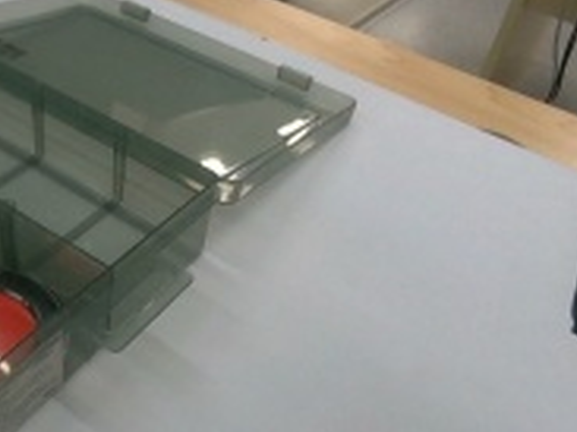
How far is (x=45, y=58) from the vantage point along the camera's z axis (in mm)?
371

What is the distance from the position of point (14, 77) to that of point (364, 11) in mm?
2098

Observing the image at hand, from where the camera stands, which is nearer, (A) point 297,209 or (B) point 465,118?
(A) point 297,209

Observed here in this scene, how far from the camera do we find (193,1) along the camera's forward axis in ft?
1.707

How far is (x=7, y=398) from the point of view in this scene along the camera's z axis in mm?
194

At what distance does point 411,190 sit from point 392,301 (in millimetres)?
79

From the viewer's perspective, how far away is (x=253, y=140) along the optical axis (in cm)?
35.2

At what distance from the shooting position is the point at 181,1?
51.7 cm

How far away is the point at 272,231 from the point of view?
309 millimetres

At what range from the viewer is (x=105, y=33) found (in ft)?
1.332

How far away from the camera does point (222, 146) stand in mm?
343

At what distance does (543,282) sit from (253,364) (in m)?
0.139

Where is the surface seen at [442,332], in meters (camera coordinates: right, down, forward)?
(0.059, 0.046, 0.282)

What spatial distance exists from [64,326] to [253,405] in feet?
0.242

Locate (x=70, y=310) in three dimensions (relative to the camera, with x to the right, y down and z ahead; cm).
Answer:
(-6.7, 2.9, 20.4)

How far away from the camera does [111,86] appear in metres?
0.367

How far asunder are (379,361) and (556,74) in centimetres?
148.1

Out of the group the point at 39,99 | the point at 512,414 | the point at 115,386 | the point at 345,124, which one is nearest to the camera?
the point at 115,386

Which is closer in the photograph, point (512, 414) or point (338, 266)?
point (512, 414)

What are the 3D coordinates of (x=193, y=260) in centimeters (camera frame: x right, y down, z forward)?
(-4.0, 1.8, 28.4)

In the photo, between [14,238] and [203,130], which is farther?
[203,130]

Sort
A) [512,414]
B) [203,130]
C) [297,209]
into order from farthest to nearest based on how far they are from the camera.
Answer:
[203,130] > [297,209] > [512,414]

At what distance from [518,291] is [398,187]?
0.076 metres
